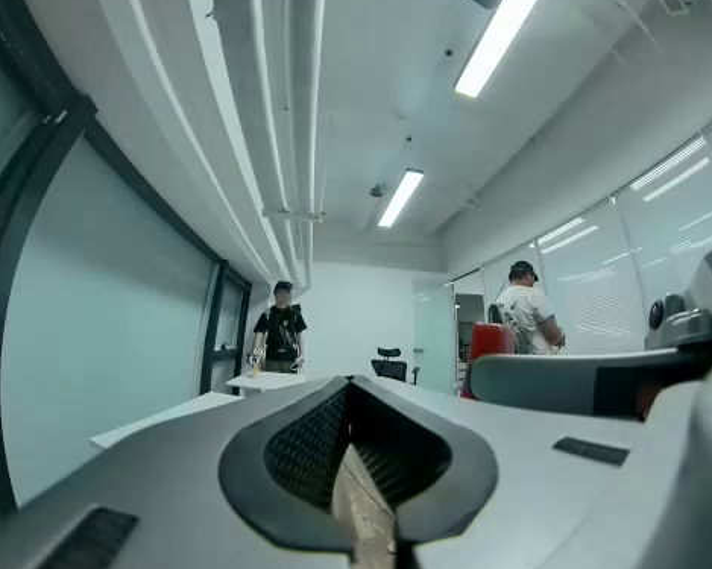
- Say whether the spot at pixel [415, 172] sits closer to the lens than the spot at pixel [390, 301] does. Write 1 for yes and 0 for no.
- 1
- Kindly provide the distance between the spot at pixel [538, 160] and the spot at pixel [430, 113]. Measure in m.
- About 1.67 m
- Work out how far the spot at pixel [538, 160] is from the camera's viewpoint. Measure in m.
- About 2.35 m
